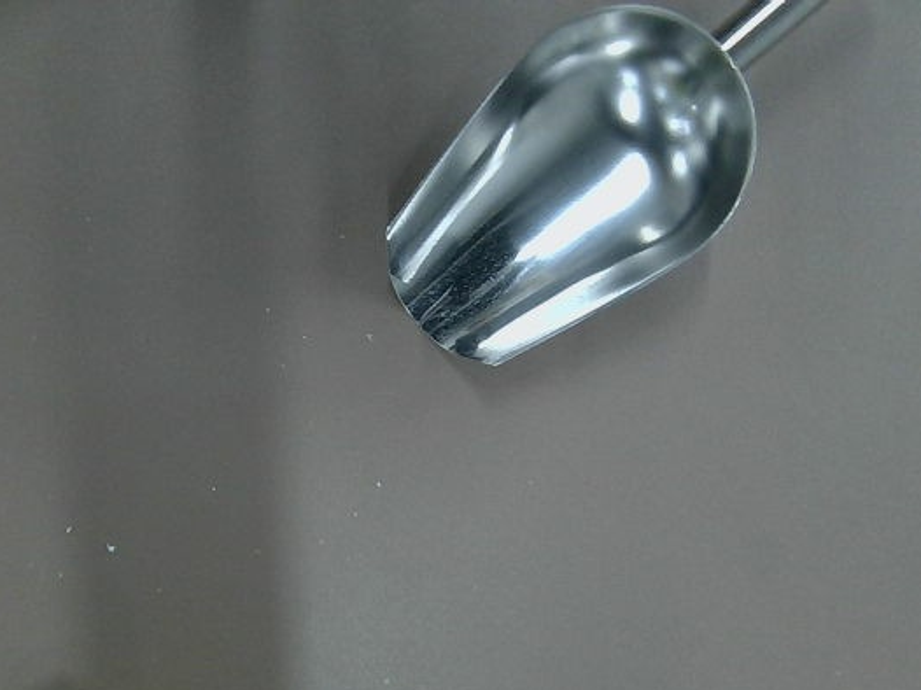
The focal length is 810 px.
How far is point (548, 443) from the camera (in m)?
0.346
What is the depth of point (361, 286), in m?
0.340
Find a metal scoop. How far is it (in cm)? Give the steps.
Pixel: (583, 184)
Opposite edges: (519, 62), (703, 246)
Apparent size = sqrt((703 - 519)^2 + (246 - 62)^2) = 260 px
Actual size ≈ 9.8 cm
Distance = focal length * actual size / apparent size = 810 * 9.8 / 260 = 30.5 cm
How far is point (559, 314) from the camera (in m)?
0.318
